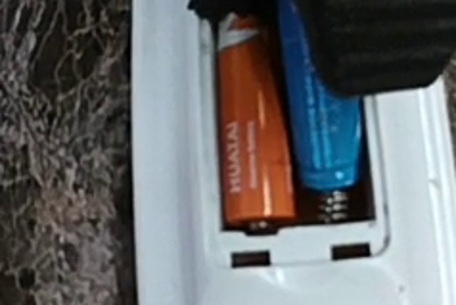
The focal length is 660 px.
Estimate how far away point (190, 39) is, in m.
0.098
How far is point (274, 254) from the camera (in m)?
0.087
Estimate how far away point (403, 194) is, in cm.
9.1
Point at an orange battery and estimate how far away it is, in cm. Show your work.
Position in the image: (257, 173)
Edges: (241, 16), (262, 226)
Size in the image = √((262 - 241)² + (226 - 16)²) = 211 px
True size ≈ 3.1 cm
Distance = focal length × true size / size in the image = 660 × 3.1 / 211 = 9.7 cm
